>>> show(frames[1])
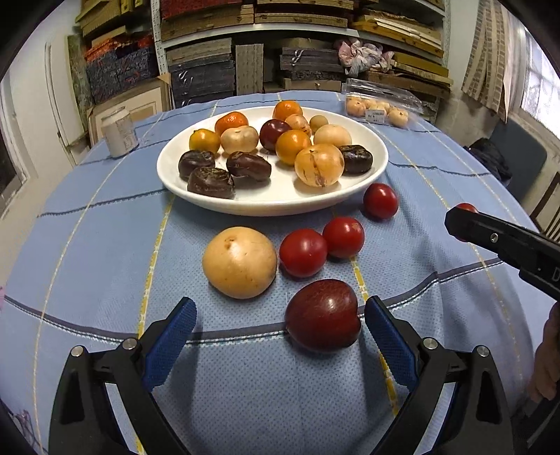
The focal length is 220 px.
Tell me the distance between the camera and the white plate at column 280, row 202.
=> About 0.14 m from the camera.
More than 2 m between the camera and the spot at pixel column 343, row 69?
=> no
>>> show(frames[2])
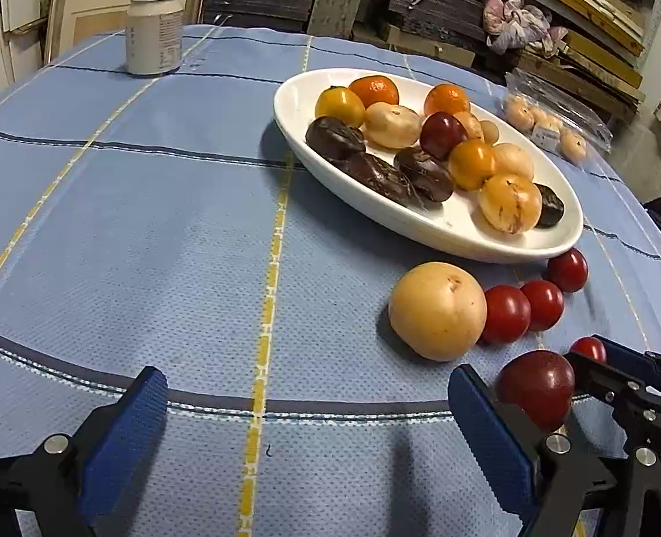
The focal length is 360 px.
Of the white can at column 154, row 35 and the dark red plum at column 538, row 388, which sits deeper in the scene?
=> The white can lies farther out.
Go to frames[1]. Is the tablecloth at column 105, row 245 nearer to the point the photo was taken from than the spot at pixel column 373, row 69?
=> yes
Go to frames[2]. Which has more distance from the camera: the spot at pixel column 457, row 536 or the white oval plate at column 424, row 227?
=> The white oval plate at column 424, row 227, by depth.
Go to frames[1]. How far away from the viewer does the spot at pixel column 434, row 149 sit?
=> Close to 0.30 m.
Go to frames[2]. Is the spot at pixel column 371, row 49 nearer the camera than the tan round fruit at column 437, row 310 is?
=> no
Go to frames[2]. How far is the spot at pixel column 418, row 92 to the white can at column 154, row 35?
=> Somewhere around 0.28 m.
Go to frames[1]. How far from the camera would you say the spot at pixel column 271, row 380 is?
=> 0.10 m.
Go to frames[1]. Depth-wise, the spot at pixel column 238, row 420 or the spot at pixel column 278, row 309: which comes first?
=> The spot at pixel column 238, row 420 sits closer.
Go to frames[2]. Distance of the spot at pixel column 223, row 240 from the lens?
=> Close to 0.18 m.
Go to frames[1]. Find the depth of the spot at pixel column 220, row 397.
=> Depth: 0.09 m.
